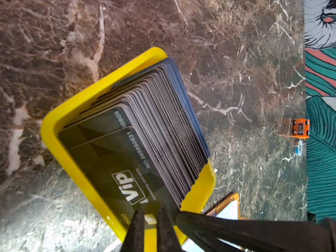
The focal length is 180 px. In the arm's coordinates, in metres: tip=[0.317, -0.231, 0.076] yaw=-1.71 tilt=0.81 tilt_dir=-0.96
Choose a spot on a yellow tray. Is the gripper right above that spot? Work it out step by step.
Yellow tray: at (54, 133)
Going straight down, the gripper lands at: (113, 196)
Error right in the picture: about -0.041 m
Error up in the picture: about 0.043 m
Picture right, in the arm's axes = (cos(yaw), sin(yaw)) = (cos(-1.71), sin(-1.71)) = (-0.139, -0.990)
Picture up, in the arm's axes = (-sin(yaw), cos(yaw)) = (0.990, -0.139)
Move = error right * picture right + error up * picture up = -0.041 * (-0.139, -0.990) + 0.043 * (0.990, -0.139) = (0.048, 0.035) m
Goal = tip + move = (0.317, -0.231) + (0.048, 0.035) = (0.365, -0.196) m
Distance to move = sqrt(0.048^2 + 0.035^2) = 0.059 m
Lined up (within 0.02 m)? 0.059 >= 0.02, so no
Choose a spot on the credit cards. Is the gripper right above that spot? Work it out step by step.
Credit cards: at (147, 127)
Going straight down, the gripper lands at: (113, 196)
Error right in the picture: about 0.011 m
Error up in the picture: about 0.045 m
Picture right, in the arm's axes = (cos(yaw), sin(yaw)) = (cos(-1.71), sin(-1.71)) = (-0.139, -0.990)
Picture up, in the arm's axes = (-sin(yaw), cos(yaw)) = (0.990, -0.139)
Move = error right * picture right + error up * picture up = 0.011 * (-0.139, -0.990) + 0.045 * (0.990, -0.139) = (0.043, -0.017) m
Goal = tip + move = (0.317, -0.231) + (0.043, -0.017) = (0.360, -0.248) m
Distance to move = sqrt(0.043^2 + (-0.017)^2) = 0.046 m
Lined up (within 0.02 m)? 0.046 >= 0.02, so no
